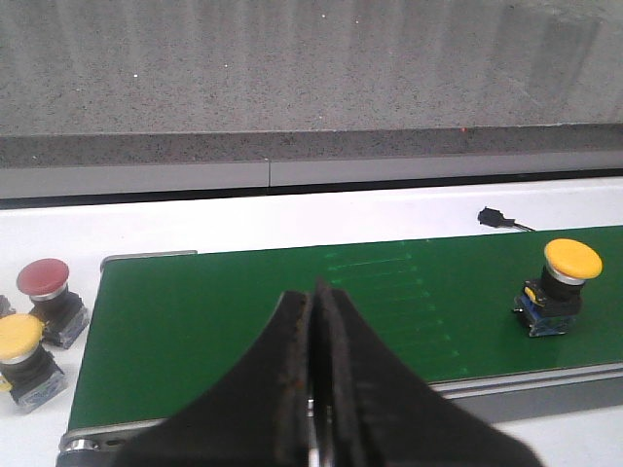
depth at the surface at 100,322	36.0 centimetres
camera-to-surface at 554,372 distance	35.6 centimetres
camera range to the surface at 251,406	6.7 centimetres
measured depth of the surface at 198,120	55.3 centimetres
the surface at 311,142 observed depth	56.5 centimetres
